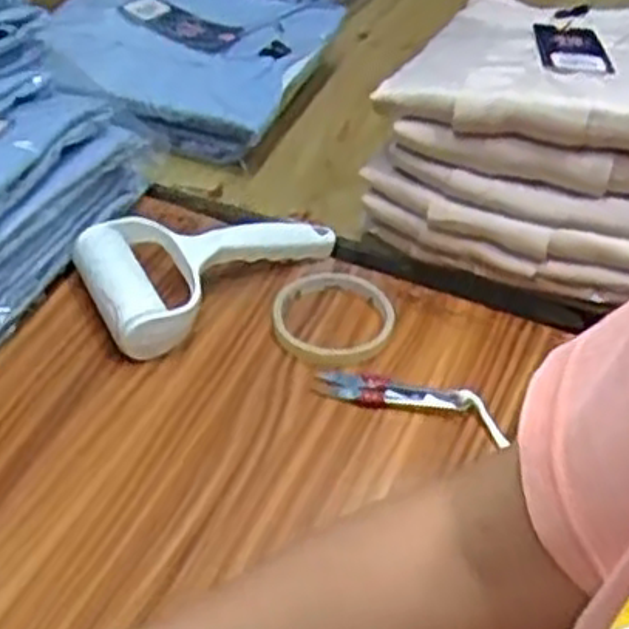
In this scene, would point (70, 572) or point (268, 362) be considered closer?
point (70, 572)

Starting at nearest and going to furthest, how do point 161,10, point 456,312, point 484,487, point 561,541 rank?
1. point 561,541
2. point 484,487
3. point 456,312
4. point 161,10

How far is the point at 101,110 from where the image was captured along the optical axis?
723 millimetres

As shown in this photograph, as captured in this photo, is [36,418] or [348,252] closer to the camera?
[36,418]

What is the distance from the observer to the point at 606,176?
0.663 meters

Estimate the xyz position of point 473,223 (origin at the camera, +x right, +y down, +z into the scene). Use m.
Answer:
(0.111, -0.063, 0.704)

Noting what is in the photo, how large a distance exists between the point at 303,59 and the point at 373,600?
2.029 feet

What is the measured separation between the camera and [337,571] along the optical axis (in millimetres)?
382

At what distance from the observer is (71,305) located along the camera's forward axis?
0.719 meters

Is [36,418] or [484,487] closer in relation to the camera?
[484,487]

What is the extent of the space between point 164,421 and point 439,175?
0.254 metres

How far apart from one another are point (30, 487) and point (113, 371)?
0.109 metres

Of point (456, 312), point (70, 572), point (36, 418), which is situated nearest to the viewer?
point (70, 572)

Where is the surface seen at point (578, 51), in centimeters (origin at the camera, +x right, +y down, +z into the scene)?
(18.6, -18.5, 72.3)

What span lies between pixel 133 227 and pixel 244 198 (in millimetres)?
105

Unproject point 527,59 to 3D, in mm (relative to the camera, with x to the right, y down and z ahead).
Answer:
(152, -182, 727)

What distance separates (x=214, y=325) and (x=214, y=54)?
0.963 ft

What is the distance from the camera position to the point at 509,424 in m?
0.652

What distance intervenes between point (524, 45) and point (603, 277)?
193 millimetres

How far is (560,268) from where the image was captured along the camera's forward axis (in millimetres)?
692

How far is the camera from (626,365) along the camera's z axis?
31.6 centimetres

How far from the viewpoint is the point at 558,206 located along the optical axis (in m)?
0.683

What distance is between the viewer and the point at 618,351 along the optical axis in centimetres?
32.2
